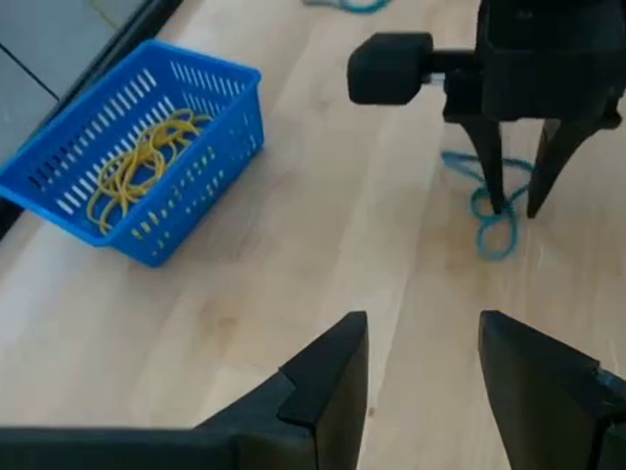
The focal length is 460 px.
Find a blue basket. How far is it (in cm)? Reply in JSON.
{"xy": [167, 78], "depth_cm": 35.0}
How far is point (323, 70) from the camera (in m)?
0.39
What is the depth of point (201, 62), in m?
0.32
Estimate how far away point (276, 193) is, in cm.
32.3
